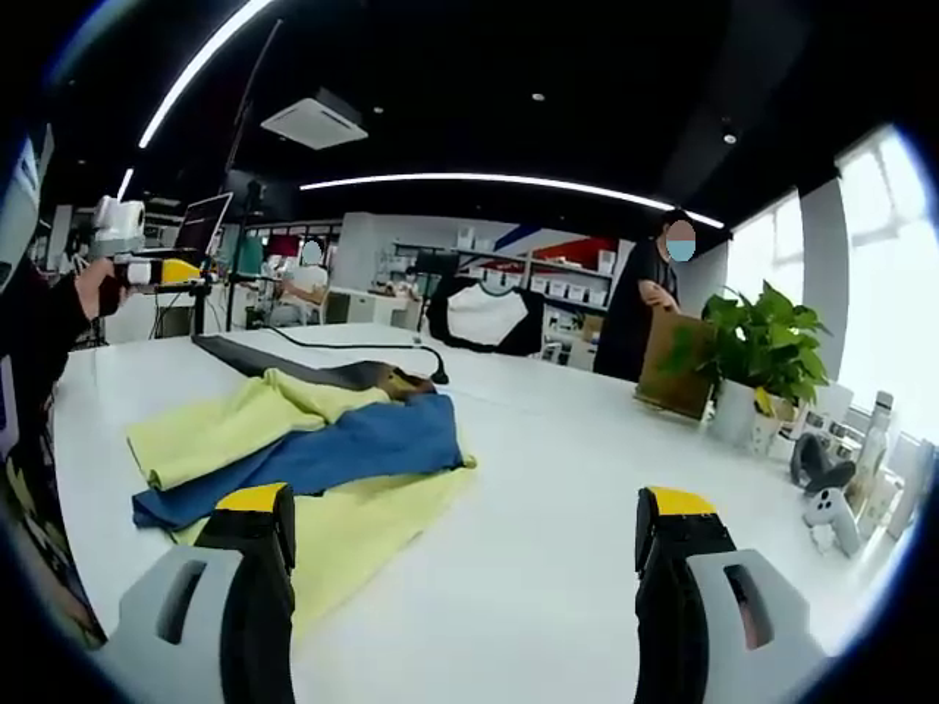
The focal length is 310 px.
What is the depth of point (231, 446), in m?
0.203
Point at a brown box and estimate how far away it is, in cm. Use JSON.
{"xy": [669, 382], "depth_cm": 68.5}
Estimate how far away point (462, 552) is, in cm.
17.9
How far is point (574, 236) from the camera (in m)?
4.823
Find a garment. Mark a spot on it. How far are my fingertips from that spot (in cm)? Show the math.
Where the fingertips would meet: at (492, 476), depth ≈ 12.8 cm
Garment: at (474, 323), depth ≈ 119.8 cm
Forward = object depth - fingertip depth = 119.8 - 12.8 = 107.0 cm
Right of the fingertips ≈ 1.9 cm
Down from the fingertips ≈ -16.1 cm
Total distance = sqrt(forward^2 + right^2 + down^2) = sqrt(107.0^2 + 1.9^2 + (-16.1)^2) = 108.2 cm
